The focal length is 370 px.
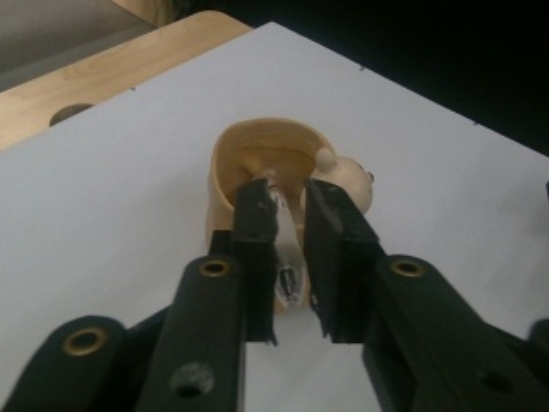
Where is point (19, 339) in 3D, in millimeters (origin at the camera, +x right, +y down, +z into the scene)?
(-138, 72, 191)

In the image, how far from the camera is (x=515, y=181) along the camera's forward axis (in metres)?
0.321

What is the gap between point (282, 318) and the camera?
0.220 m

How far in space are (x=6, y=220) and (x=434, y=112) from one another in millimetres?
375

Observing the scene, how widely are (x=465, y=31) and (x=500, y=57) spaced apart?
0.045 metres

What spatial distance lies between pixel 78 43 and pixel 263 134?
156.1 centimetres

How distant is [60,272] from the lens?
217 millimetres

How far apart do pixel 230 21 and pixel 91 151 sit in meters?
0.281

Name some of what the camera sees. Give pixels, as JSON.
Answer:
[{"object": "thin clear stick", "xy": [280, 246]}]

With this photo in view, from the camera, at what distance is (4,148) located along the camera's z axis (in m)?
0.271

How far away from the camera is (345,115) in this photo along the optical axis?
1.148ft

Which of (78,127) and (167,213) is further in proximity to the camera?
(78,127)

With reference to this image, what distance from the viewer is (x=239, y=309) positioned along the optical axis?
0.065m

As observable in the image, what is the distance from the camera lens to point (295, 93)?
35.9 centimetres

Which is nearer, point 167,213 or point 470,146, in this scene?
point 167,213

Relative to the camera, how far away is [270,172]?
8.61 inches

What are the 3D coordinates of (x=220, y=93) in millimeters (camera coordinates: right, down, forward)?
(-51, -105, 345)

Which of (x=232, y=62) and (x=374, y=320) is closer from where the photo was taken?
(x=374, y=320)
